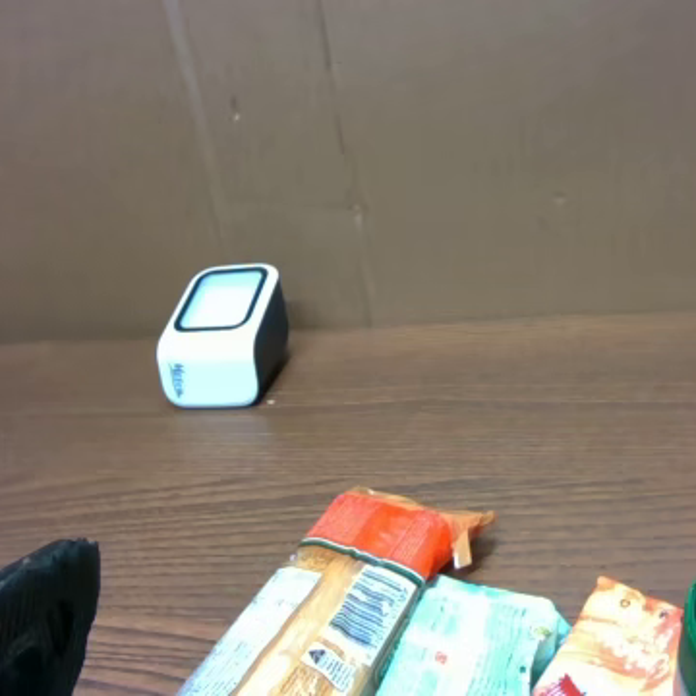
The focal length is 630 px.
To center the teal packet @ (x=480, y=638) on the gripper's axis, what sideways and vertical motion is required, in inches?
Right: 1.3 in, down: 6.2 in
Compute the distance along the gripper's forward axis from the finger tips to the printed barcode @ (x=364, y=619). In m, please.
0.130 m
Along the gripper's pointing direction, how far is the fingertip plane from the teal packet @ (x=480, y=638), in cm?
12.2 cm
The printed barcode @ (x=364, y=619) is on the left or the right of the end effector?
Left
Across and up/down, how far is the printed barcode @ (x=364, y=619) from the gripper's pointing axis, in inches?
Left: 0.7 in, down: 6.1 in
